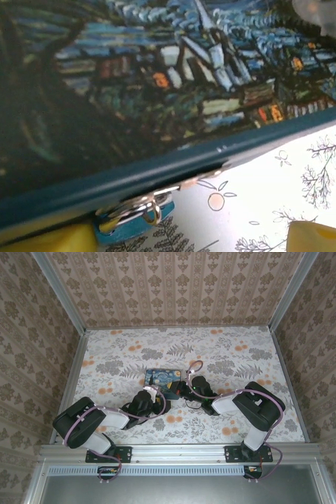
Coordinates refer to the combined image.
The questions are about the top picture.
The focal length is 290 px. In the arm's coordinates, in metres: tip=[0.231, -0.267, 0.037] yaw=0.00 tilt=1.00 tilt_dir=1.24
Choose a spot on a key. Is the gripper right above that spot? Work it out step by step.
Key: pixel (331, 11)
Where the gripper would land: (165, 242)
Error right in the image: about 0.003 m
Error up in the image: about 0.037 m
Image right, in the arm's axes = (cos(yaw), sin(yaw)) = (cos(0.00), sin(0.00)) = (1.000, 0.000)
Image up, in the arm's axes = (-sin(yaw), cos(yaw)) = (0.000, 1.000)
Move = error right * image right + error up * image up = 0.003 * (1.000, 0.000) + 0.037 * (0.000, 1.000) = (0.003, 0.037) m
New position = tip + move = (0.231, -0.267) + (0.003, 0.037) = (0.234, -0.230) m
Length of the move = sqrt(0.003^2 + 0.037^2) = 0.037 m
Lined up (within 0.02 m)? 0.037 >= 0.02, so no
